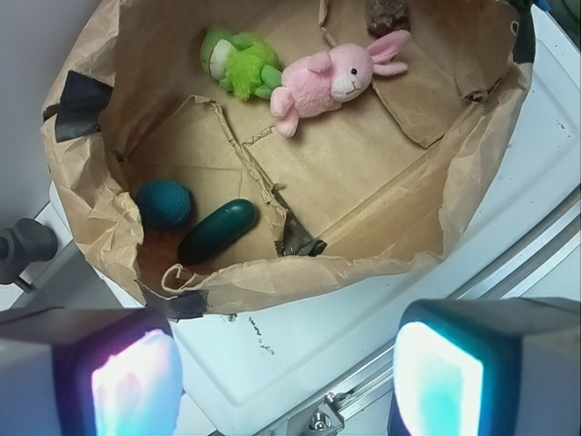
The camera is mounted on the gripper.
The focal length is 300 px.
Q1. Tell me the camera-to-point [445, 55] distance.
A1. 21.5 centimetres

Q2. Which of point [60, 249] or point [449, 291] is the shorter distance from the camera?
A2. point [449, 291]

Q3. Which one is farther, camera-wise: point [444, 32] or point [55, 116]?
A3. point [444, 32]

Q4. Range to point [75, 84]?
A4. 14.4 centimetres

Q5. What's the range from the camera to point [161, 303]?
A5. 12.3 centimetres

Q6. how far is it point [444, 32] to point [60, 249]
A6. 38.5 centimetres

